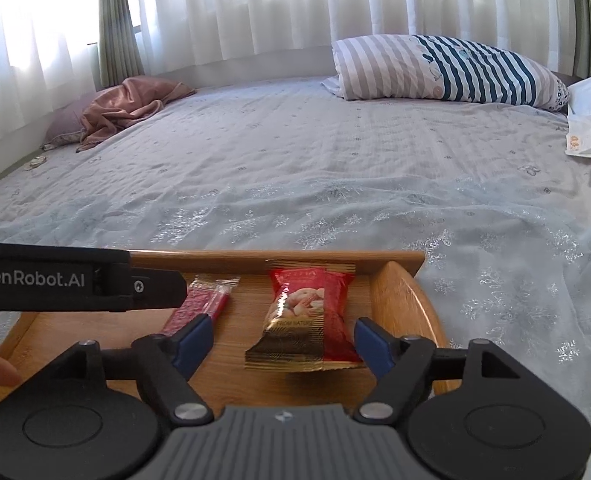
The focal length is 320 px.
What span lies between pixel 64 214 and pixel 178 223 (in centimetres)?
19.8

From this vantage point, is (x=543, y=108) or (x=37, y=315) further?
(x=543, y=108)

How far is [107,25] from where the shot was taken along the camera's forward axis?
41.37 inches

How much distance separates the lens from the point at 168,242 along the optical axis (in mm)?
301

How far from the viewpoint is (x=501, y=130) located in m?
0.582

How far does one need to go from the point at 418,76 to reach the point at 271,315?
90.0cm

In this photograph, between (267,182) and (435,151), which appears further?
(435,151)

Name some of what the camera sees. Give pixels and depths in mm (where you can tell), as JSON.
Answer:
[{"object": "red-and-gold nut packet", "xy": [310, 321], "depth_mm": 163}, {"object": "crumpled pink cloth", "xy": [126, 108]}]

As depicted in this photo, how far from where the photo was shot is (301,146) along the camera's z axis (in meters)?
0.521

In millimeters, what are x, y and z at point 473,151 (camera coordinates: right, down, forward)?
(309, -154, 475)

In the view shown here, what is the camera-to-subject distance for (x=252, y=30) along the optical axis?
3.942 feet

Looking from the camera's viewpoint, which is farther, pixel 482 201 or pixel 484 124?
pixel 484 124

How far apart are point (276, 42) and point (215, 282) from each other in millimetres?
1354

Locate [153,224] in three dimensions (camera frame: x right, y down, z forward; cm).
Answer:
(-15.9, -1.8, 33.2)

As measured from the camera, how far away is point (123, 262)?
0.111 m

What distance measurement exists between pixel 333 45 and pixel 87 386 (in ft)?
3.951

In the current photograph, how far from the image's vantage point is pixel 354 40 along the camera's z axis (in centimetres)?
94.4

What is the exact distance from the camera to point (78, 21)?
0.929 m
